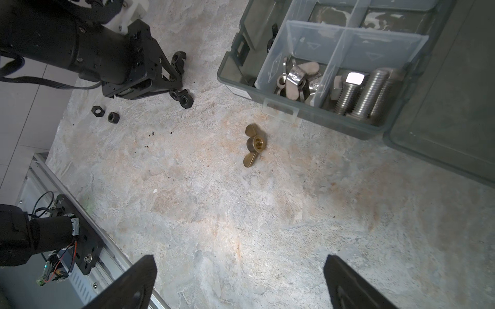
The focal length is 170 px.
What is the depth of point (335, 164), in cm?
20.9
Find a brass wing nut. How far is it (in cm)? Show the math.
Pixel: (256, 143)
Endpoints: (246, 145), (265, 146)
Size in pixels = sqrt((265 - 246)**2 + (146 - 145)**2) = 19 px
True size ~ 2.6 cm
Distance from the camera = focal length * true size / size in pixels = 170 * 2.6 / 19 = 23.3 cm
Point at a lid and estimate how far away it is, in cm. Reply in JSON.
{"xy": [442, 129], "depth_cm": 17.5}
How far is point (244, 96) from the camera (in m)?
0.260
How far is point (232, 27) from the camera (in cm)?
29.6
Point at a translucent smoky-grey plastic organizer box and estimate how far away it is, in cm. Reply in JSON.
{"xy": [363, 35], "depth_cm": 16.6}
